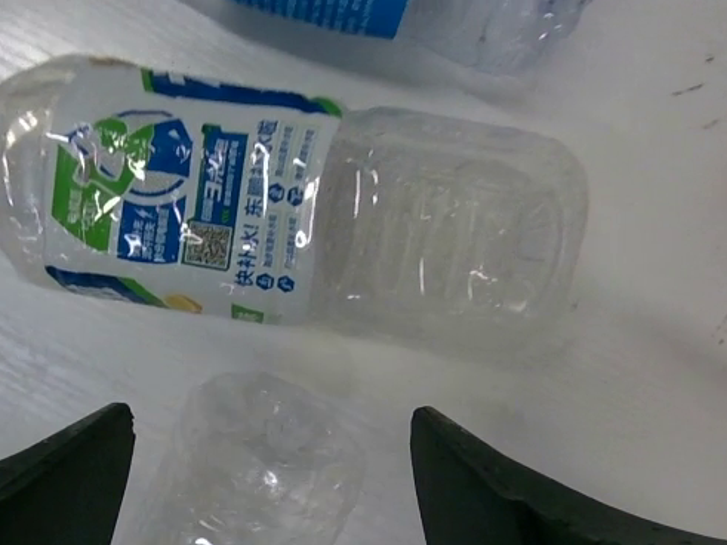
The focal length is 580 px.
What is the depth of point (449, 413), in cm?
22.4
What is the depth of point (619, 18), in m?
0.193
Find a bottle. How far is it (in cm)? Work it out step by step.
Position in the image: (122, 181)
Edge pixels: (205, 313), (243, 88)
Size in the image = √((243 - 205)² + (313 - 88)²) = 228 px
Physical size ≈ 5.9 cm
Distance from the camera = focal length · physical size / size in the image = 580 · 5.9 / 228 = 15.0 cm
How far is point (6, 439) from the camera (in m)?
0.228
